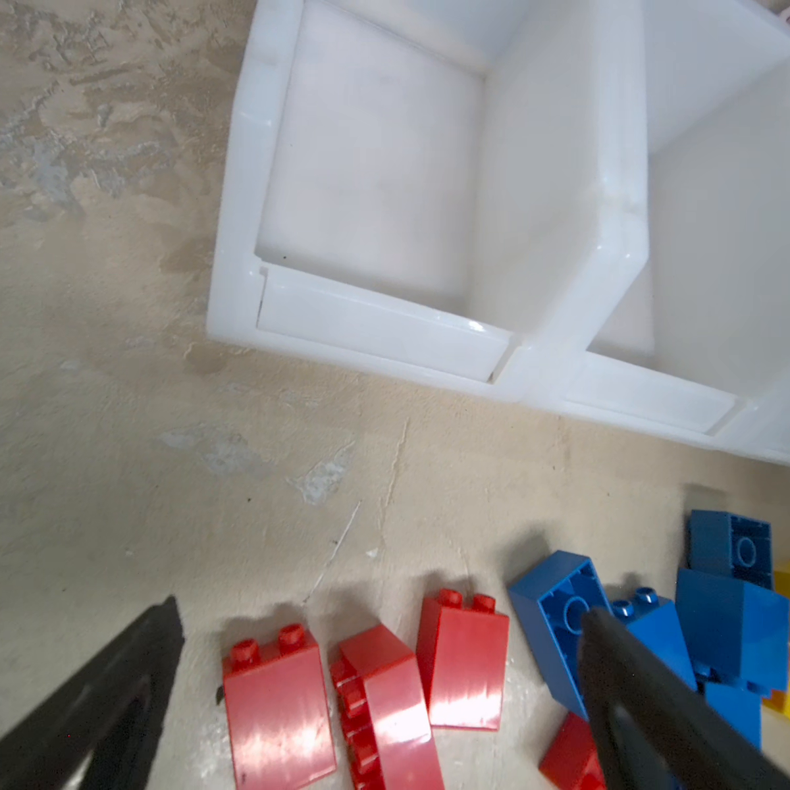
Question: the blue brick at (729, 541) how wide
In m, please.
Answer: Roughly 0.031 metres.

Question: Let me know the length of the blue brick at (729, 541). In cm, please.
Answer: around 4.4 centimetres

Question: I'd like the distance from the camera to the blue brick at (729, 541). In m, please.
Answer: It's about 0.215 metres away.

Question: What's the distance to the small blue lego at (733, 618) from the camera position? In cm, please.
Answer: It's roughly 20.3 centimetres from the lens.

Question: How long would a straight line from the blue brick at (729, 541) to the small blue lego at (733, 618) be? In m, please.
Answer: Around 0.032 metres, point to point.

